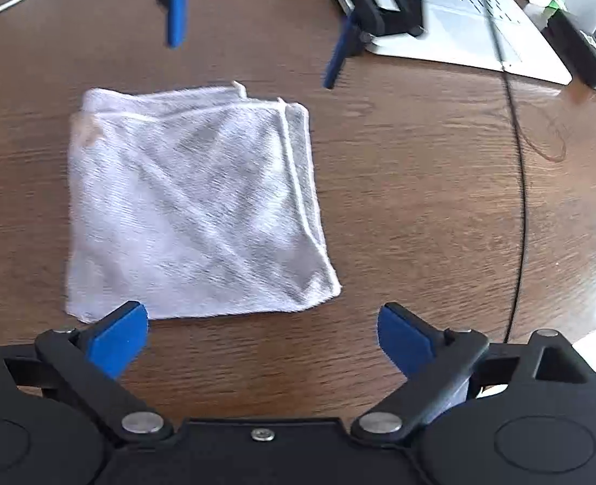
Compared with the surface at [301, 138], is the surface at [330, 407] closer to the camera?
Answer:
Yep.
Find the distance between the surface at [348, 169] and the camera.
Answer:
I'd estimate 28.8 centimeters.
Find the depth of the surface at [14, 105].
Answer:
The surface at [14, 105] sits about 24.0 centimeters away.
